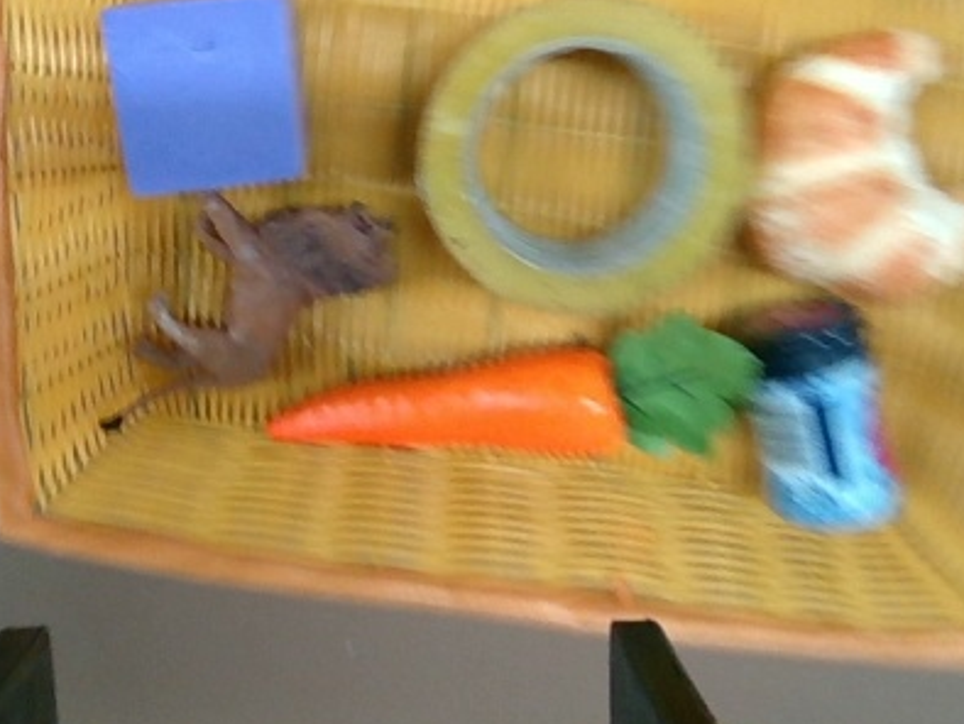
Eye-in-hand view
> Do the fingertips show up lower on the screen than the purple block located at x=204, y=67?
Yes.
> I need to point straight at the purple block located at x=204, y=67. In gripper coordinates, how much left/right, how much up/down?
You'd move 5.1 cm left and 11.6 cm up.
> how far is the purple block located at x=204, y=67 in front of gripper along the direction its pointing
Around 16.1 cm to go.
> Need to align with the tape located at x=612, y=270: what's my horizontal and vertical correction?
8.9 cm right and 4.7 cm up.
